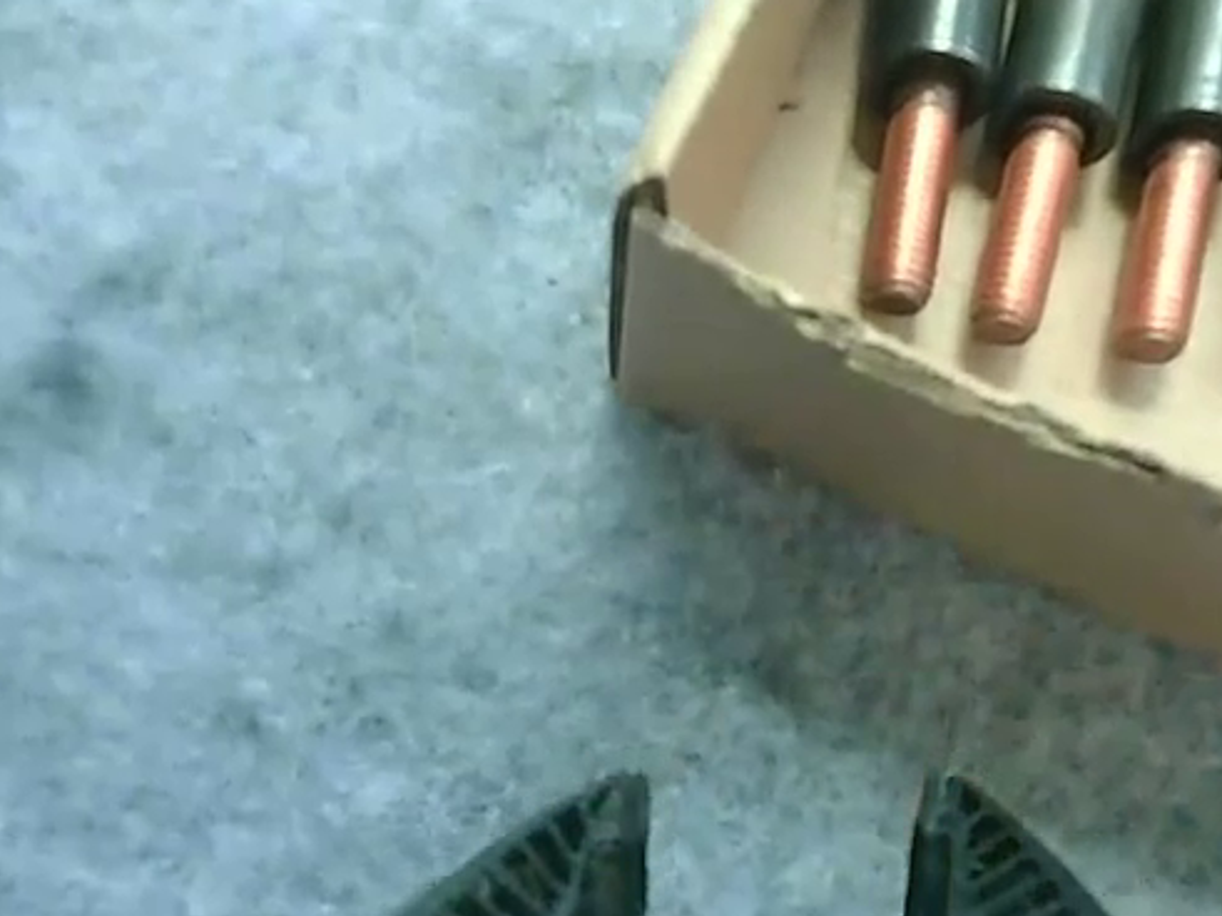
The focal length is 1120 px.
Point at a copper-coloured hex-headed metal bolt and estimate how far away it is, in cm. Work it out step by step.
Pixel: (922, 130)
Edge pixels: (891, 314), (932, 81)
Apparent span = √((932 - 891)² + (314 - 81)²) = 237 px
Physical span ≈ 3.2 cm
Depth = focal length × physical span / apparent span = 1120 × 3.2 / 237 = 15.1 cm
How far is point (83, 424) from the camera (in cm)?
13.9
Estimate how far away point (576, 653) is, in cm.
14.3
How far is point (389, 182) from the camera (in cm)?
15.1
